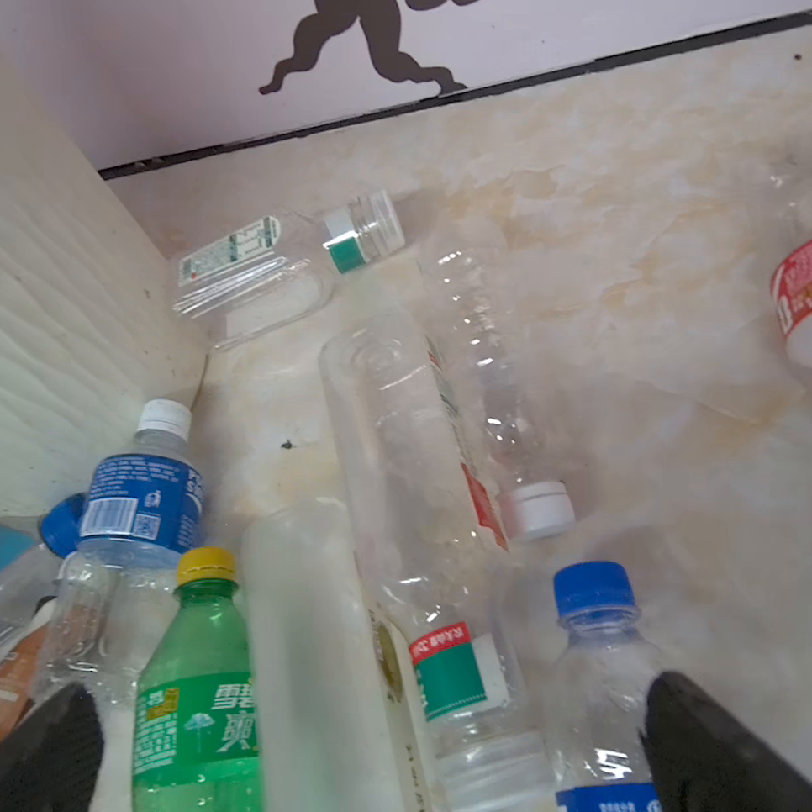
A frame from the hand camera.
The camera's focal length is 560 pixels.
For alignment with the green bottle located at (x=194, y=786), how much vertical motion in the tool frame does the gripper need?
Answer:
Down by 5.8 in.
Say whether the blue cap located at (x=592, y=583) is less than 10 in from the pincer tips. Write 1 for yes and 0 for no.
Answer:
1
Compute the distance along the gripper's forward axis from the finger tips to the green bottle located at (x=194, y=786).
Answer:
2.8 in.
